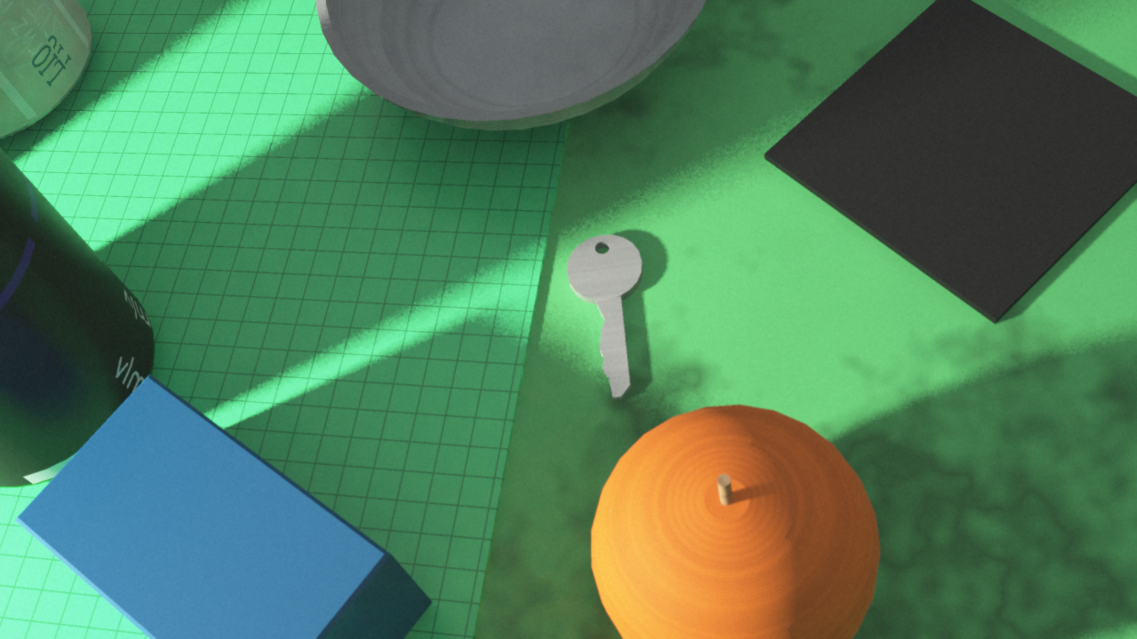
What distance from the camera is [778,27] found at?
374 mm

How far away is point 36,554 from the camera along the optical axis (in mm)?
327

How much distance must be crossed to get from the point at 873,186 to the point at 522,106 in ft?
0.336

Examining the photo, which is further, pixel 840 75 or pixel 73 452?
pixel 840 75

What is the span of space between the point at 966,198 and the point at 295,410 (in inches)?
7.31

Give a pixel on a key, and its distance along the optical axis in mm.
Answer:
(608, 293), 336 mm

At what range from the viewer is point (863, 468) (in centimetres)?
30.4

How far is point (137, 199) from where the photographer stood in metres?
0.380

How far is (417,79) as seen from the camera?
372 mm

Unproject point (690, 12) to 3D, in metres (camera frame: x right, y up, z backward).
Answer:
(0.033, 0.082, -0.338)

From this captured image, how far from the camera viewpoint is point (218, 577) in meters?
0.275

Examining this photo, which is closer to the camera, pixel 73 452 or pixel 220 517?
pixel 220 517

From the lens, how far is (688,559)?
244mm

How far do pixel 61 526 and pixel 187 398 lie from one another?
0.204 ft

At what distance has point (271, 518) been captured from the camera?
0.918 ft

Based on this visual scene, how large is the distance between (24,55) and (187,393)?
0.122m

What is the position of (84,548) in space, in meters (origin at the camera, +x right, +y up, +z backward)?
(-0.108, -0.051, -0.284)

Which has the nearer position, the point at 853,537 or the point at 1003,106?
the point at 853,537
